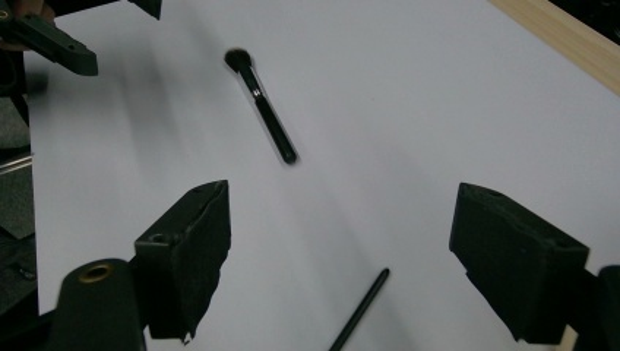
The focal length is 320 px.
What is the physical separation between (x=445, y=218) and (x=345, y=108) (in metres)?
0.130

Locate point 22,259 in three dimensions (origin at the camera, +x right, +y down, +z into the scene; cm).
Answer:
(-27.2, 8.0, 30.0)

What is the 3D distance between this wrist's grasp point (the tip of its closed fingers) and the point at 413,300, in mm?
136

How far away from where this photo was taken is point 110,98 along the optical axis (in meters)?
0.322

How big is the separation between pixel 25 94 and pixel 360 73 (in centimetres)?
35.3

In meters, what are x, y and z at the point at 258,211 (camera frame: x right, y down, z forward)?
(-0.040, 0.028, 0.249)

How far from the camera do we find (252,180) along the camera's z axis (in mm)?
263

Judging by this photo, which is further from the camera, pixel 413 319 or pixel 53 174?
pixel 53 174

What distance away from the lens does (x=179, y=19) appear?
382 mm

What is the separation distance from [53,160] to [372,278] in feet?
0.975

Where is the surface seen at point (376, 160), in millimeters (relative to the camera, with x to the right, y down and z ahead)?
(56, -13, 265)

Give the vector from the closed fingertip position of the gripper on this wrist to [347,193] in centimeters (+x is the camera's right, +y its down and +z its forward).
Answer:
(2.1, 0.8, 13.9)

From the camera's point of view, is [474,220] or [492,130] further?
[492,130]

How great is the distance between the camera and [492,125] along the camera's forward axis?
27.6 centimetres

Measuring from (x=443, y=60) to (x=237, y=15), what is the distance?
9.53 inches

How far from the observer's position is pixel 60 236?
0.816 feet

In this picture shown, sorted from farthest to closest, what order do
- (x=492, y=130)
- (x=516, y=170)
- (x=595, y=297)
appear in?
(x=492, y=130)
(x=516, y=170)
(x=595, y=297)

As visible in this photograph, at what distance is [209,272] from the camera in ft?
0.266

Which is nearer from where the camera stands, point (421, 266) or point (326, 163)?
point (421, 266)

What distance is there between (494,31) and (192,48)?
13.01 inches

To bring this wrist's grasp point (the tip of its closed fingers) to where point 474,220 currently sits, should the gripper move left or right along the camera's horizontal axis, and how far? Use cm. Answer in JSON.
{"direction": "right", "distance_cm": 3.7}

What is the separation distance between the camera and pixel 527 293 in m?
0.071

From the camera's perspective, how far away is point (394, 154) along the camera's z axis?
0.877ft

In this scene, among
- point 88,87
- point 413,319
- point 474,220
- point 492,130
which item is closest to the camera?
point 474,220

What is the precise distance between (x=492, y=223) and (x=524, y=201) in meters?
0.195

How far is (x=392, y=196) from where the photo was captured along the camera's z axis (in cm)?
24.7

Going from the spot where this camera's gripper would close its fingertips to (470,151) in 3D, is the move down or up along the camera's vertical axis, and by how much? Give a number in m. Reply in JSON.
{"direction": "up", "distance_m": 0.027}
